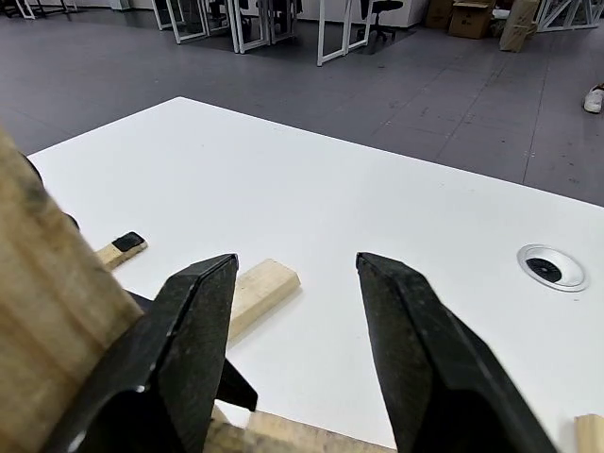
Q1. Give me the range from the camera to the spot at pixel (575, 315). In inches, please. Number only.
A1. 9.2

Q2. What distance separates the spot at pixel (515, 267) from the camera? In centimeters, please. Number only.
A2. 27.0

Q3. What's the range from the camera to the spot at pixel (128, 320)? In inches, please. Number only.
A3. 2.6

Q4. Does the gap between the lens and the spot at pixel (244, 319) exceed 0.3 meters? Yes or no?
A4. No

